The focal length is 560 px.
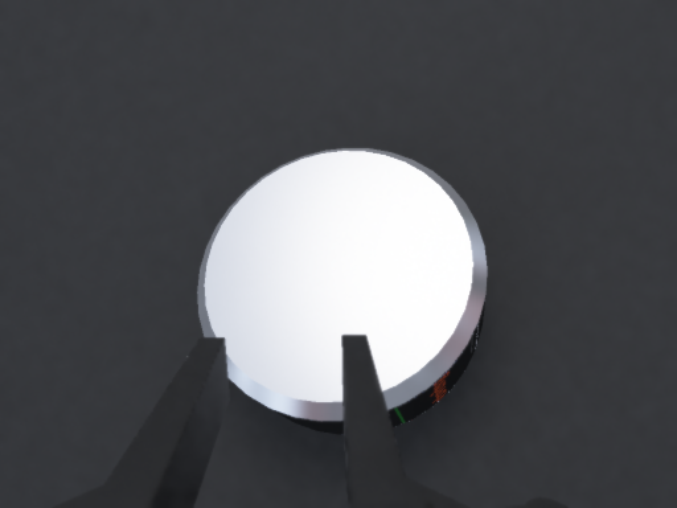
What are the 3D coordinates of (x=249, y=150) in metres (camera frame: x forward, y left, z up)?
(0.227, 0.036, 0.042)

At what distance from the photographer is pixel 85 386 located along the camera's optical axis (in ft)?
0.64

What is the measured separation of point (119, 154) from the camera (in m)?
0.24

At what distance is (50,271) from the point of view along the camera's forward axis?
0.22 meters

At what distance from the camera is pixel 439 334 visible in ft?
0.47

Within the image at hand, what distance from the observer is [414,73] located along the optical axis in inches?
8.92

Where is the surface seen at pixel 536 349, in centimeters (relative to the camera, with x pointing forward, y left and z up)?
(17.1, -6.1, -2.9)

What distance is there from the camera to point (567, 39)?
0.22 meters

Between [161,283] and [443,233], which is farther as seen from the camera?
[161,283]

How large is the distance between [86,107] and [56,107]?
1.6 cm

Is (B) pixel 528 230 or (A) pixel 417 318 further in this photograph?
(B) pixel 528 230

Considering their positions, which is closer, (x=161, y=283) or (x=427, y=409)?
(x=427, y=409)

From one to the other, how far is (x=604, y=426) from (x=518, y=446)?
25 mm

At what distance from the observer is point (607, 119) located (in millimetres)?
200

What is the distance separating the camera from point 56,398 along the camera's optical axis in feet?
0.64

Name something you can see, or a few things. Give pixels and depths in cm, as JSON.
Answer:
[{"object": "can", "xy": [345, 277], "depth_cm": 15.6}]

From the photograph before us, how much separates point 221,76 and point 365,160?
0.359 feet

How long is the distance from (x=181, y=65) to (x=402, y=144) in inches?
4.48
